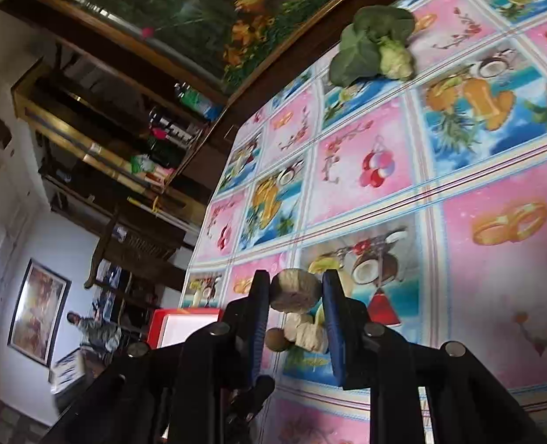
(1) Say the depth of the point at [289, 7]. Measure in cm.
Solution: approx. 90.8 cm
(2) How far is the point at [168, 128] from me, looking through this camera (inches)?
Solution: approx. 67.5 in
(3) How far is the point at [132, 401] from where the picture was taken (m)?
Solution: approx. 0.048 m
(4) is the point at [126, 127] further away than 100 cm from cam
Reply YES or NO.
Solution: YES
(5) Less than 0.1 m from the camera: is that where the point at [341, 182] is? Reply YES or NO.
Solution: NO
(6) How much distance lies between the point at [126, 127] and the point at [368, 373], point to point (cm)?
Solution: approx. 240.2 cm
